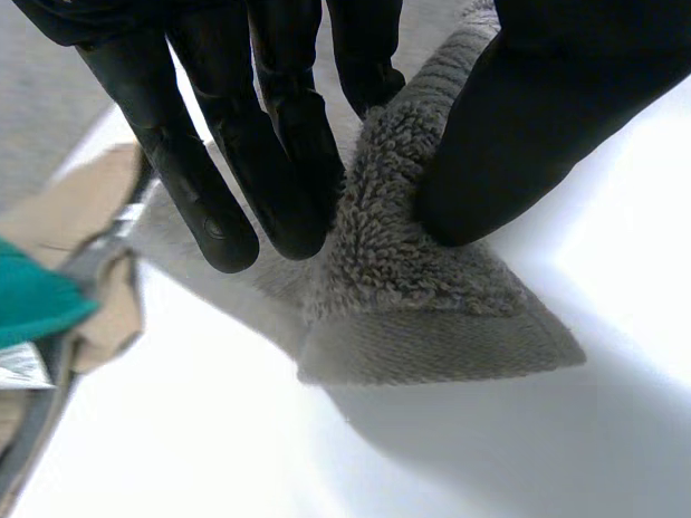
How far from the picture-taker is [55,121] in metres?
0.658

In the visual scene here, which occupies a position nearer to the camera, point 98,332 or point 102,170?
point 98,332

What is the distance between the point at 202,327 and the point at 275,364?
0.224ft

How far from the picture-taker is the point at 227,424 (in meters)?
0.234

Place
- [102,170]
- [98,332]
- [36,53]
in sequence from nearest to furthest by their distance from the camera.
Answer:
[98,332], [102,170], [36,53]

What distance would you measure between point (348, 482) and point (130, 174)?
338 mm

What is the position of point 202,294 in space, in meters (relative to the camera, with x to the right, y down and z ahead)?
(-0.095, 0.024, 0.293)

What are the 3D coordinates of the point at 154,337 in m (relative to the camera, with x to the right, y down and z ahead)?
(-0.129, 0.053, 0.296)

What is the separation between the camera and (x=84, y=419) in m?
0.289

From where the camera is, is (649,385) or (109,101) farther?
(109,101)

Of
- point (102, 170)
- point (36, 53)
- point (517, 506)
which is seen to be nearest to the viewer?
point (517, 506)

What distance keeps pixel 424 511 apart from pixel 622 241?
14.2cm

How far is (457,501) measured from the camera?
0.567ft

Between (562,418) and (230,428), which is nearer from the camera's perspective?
(562,418)

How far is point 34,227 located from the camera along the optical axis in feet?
1.316

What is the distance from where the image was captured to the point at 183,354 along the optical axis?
0.275 m

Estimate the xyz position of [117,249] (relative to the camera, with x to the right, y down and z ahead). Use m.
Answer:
(-0.181, -0.007, 0.347)

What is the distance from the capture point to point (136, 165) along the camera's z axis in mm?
401

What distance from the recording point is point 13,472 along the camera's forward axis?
296mm

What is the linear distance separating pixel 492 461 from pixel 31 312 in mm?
316

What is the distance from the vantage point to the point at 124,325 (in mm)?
306

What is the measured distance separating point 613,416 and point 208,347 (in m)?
0.212

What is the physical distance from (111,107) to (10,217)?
341 mm
